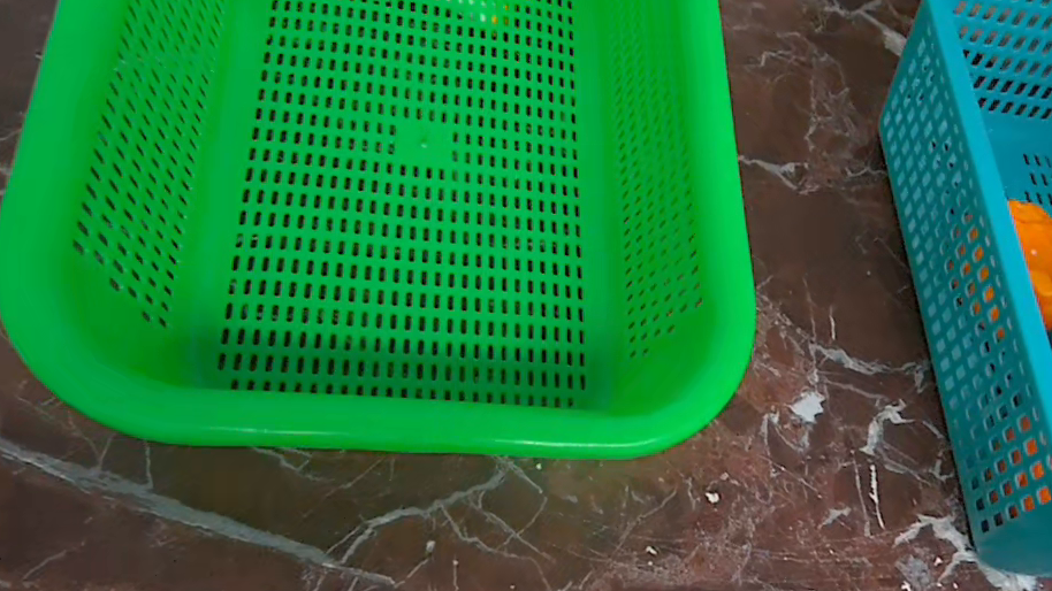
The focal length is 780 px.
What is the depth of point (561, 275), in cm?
40.0
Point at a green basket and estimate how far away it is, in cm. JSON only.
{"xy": [372, 209], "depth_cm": 39.1}
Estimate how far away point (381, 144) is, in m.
0.403
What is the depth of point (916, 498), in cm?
41.1
